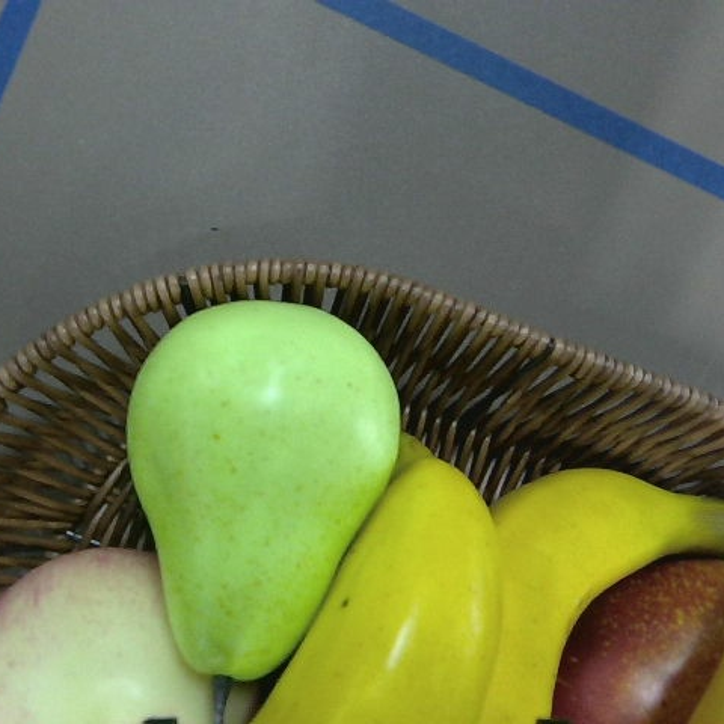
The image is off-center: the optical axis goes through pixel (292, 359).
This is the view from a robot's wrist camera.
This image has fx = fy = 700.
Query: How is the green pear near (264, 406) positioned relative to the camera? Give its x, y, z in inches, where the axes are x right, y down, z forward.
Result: (-0.2, 0.4, 6.0)
